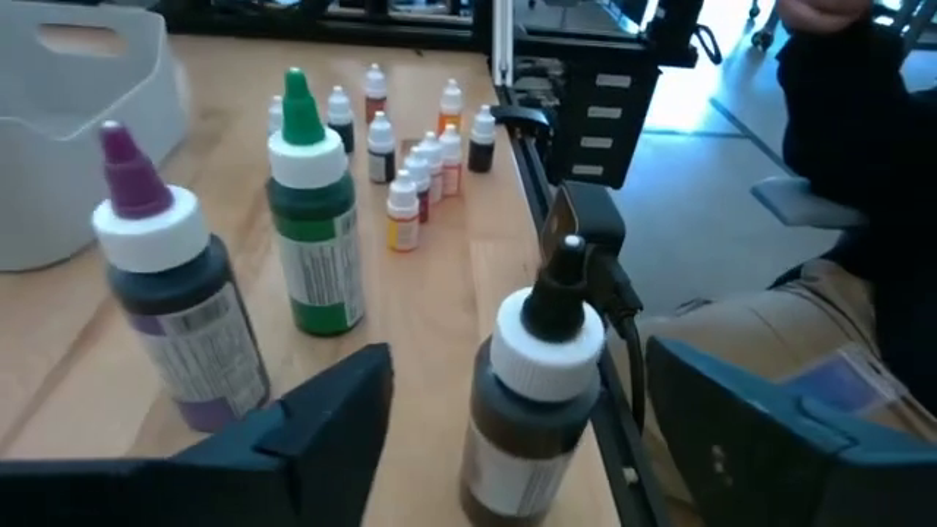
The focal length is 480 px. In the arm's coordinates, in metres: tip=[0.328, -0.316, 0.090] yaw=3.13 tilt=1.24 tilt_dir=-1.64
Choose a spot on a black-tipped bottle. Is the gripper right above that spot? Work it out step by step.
Black-tipped bottle: at (535, 382)
Going straight down, the gripper lands at: (506, 384)
Offset right in the picture: about 0.006 m
Offset up in the picture: about -0.002 m
Picture right, in the arm's axes = (cos(yaw), sin(yaw)) = (cos(3.13), sin(3.13)) = (-1.000, 0.012)
Picture up, in the arm's axes = (-sin(yaw), cos(yaw)) = (-0.012, -1.000)
Move = offset right * picture right + offset up * picture up = 0.006 * (-1.000, 0.012) + (-0.002) * (-0.012, -1.000) = (-0.006, 0.002) m
Goal = tip + move = (0.328, -0.316) + (-0.006, 0.002) = (0.322, -0.314) m
Distance to move = sqrt((-0.006)^2 + 0.002^2) = 0.006 m
Lined up (within 0.02 m)? 0.006 < 0.02, so yes
